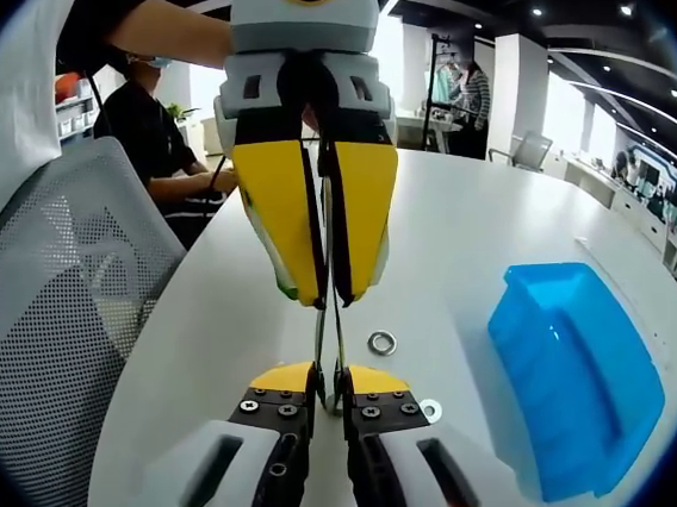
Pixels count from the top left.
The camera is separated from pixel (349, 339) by 16 cm.
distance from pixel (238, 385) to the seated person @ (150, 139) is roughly 76 cm
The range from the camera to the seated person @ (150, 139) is 54 cm.
